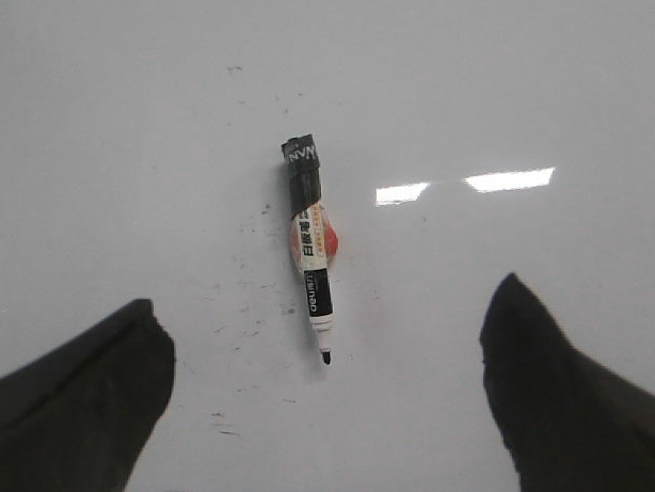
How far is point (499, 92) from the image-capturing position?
335mm

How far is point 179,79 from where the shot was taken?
1.135ft

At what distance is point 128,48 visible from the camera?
348 mm

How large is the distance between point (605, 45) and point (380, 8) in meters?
0.15

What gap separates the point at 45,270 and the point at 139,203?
7.5 centimetres

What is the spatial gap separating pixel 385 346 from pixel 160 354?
9.82 inches

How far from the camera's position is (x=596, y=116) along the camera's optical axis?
33.1 centimetres

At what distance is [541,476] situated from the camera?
0.306ft

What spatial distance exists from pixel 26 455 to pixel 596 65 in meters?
0.37

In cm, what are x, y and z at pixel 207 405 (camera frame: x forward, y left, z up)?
(34.2, 7.7, -10.1)

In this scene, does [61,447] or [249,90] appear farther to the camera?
[249,90]

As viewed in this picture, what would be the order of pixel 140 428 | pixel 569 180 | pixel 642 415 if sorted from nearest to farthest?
1. pixel 642 415
2. pixel 140 428
3. pixel 569 180

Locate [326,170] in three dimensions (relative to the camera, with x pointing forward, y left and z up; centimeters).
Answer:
(34.0, 0.0, 5.0)

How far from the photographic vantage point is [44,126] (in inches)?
13.79

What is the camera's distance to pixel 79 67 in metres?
0.35

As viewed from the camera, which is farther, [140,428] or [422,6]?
[422,6]

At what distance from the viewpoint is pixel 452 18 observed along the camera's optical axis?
13.24 inches
